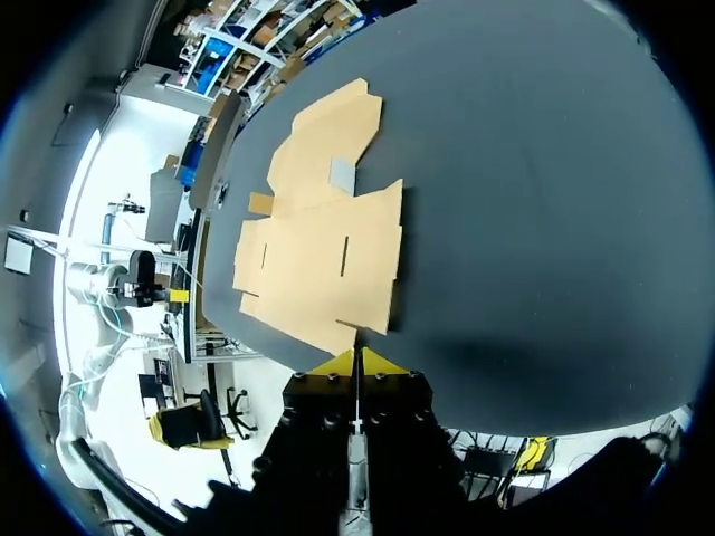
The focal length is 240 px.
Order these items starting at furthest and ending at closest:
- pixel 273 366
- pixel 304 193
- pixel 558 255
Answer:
pixel 273 366, pixel 304 193, pixel 558 255

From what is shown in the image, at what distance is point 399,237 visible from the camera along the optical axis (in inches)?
7.59

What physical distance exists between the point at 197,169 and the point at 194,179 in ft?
0.317

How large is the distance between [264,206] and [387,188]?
0.805 ft

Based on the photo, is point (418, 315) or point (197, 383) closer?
point (418, 315)

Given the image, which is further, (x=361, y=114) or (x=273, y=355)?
(x=273, y=355)

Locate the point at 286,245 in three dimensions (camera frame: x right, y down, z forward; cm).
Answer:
(-11.0, -3.5, 34.0)

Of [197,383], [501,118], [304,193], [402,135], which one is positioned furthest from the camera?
[197,383]

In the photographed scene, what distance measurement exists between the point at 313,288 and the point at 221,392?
11.138 feet

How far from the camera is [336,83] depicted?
337mm

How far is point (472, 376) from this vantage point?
154mm

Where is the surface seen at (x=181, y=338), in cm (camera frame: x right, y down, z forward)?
(-111.7, 43.9, 111.2)

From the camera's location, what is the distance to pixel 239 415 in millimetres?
2078

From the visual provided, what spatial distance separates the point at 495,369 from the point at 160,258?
1.530 meters

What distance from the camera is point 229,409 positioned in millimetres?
1938

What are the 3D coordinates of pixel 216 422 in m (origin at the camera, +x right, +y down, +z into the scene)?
(-1.393, 1.489, 1.593)

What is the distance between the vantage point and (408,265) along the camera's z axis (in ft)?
0.675

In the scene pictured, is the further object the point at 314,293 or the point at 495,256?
the point at 314,293

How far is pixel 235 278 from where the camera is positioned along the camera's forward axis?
41.6 cm

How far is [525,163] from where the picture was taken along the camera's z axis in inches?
5.63

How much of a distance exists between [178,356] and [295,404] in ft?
9.667

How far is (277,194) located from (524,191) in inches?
14.71

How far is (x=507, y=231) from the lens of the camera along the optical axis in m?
0.152
